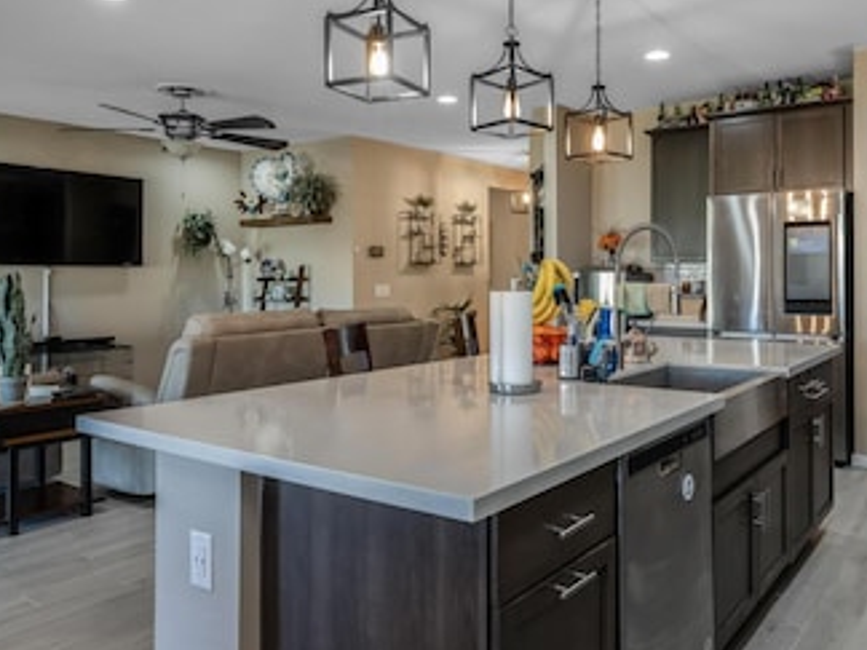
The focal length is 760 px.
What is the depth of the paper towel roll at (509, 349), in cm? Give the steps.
Opposite edges: (508, 290), (513, 395)
Actual size ≈ 30.5 cm
Apparent size = √((513 - 508)² + (395 - 290)²) = 105 px
Distance from the camera = focal length · actual size / apparent size = 760 · 30.5 / 105 = 220.8 cm
